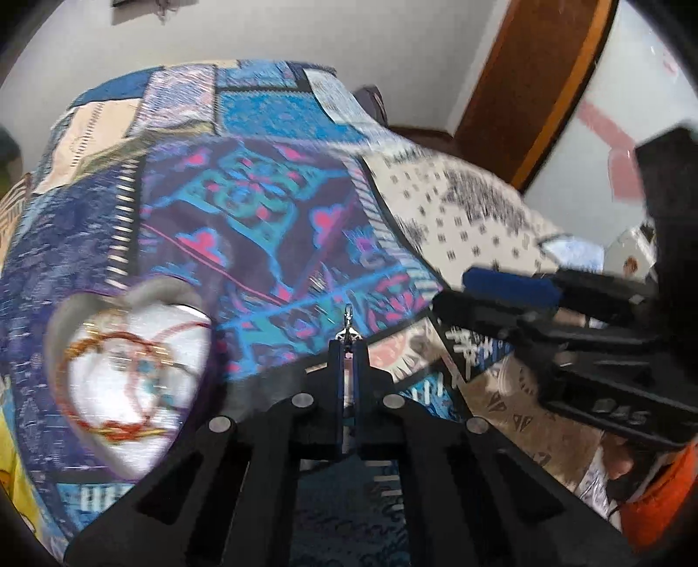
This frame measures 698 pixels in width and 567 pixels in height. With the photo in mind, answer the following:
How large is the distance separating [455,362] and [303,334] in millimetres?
95

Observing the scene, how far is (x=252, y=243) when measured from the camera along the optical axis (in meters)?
0.170

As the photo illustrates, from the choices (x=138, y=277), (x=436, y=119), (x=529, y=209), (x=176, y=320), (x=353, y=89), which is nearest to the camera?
(x=176, y=320)

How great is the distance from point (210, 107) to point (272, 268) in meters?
0.456

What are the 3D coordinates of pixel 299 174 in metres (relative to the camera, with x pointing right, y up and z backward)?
(-0.041, 0.087, -0.204)

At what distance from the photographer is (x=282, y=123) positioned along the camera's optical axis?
39.6 centimetres

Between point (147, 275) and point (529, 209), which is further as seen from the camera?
point (529, 209)

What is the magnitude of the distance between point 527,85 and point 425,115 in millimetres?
837

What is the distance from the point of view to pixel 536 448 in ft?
0.404

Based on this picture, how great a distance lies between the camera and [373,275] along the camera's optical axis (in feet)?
0.610

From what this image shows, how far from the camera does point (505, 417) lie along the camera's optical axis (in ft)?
0.449

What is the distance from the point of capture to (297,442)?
6.3 cm

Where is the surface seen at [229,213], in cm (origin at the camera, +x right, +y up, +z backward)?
(-8.4, 4.8, -16.9)

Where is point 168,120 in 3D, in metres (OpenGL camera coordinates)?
(-0.320, 0.283, -0.325)

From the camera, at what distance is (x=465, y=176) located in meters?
0.251

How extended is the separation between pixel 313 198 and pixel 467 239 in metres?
0.127

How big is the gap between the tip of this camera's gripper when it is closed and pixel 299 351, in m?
0.031

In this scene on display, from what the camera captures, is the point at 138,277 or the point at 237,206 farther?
the point at 237,206

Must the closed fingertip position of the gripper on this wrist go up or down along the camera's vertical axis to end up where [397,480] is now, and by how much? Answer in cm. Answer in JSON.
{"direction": "down", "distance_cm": 7.0}

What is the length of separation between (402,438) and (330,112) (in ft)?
1.960

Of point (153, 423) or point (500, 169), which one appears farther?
point (500, 169)

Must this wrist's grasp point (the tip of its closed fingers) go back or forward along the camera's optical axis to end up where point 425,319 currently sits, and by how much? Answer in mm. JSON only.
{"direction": "forward", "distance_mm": 38}

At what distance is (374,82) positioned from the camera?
131.7cm

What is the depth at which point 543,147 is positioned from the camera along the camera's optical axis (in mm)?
787

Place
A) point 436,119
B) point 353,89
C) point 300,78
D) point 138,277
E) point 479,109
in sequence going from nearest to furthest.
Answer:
point 138,277
point 300,78
point 353,89
point 479,109
point 436,119

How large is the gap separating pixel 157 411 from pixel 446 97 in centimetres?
225.7

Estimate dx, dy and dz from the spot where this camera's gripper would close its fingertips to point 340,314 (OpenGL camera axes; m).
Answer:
(-0.006, 0.014, -0.034)
